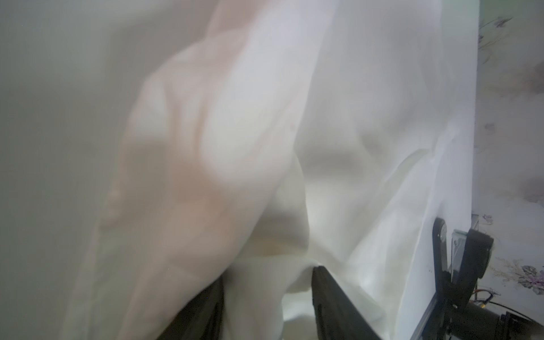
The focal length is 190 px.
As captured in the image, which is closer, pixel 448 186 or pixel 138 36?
pixel 138 36

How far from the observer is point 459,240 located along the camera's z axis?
30.4 centimetres

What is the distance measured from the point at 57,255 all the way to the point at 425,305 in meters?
0.448

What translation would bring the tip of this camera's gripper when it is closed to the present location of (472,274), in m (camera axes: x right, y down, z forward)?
(0.324, 0.109, 0.208)

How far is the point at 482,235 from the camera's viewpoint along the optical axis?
0.931 ft

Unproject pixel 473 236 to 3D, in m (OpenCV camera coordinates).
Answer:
(0.309, 0.098, 0.287)

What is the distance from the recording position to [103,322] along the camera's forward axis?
6.4cm

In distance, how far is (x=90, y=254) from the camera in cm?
6.1

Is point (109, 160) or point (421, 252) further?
point (421, 252)

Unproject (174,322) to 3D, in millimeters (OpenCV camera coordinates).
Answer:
(-31, 48, 62)

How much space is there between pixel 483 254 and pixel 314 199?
0.349m

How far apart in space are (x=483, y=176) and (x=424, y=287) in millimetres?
414

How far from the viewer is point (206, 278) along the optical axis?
0.239ft

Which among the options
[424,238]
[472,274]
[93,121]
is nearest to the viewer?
[93,121]

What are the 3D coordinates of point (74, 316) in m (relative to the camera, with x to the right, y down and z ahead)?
(-0.062, 0.044, 0.060)

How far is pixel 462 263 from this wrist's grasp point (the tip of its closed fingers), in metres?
0.392

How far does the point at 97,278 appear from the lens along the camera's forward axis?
0.205 feet

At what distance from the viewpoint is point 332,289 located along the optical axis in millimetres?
75

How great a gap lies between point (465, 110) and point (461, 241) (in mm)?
205

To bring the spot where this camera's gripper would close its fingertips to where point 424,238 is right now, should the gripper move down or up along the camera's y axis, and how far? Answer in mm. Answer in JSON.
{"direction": "down", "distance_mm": 44}

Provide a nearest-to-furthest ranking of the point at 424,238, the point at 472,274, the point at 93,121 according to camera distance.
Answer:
the point at 93,121, the point at 424,238, the point at 472,274

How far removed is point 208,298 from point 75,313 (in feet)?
0.133

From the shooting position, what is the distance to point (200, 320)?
63 mm

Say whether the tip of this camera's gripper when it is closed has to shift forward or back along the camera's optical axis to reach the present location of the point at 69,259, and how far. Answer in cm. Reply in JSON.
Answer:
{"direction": "back", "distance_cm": 3.7}

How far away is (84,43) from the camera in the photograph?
5.5 centimetres

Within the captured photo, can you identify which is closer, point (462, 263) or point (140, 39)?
point (140, 39)

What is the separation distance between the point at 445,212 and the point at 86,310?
43.7 cm
